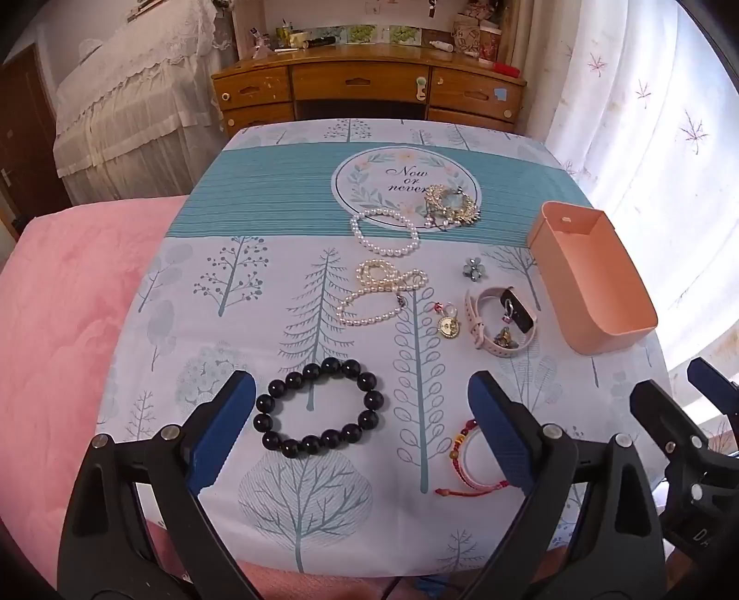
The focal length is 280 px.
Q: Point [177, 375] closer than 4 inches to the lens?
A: no
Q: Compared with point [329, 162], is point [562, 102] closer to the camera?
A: no
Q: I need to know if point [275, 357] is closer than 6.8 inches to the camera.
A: no
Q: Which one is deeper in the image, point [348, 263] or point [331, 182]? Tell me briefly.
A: Looks like point [331, 182].
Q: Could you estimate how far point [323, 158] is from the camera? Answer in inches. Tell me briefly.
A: Somewhere near 15.9 inches.
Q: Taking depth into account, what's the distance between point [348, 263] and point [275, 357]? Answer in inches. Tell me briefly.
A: Roughly 4.6 inches in a straight line.
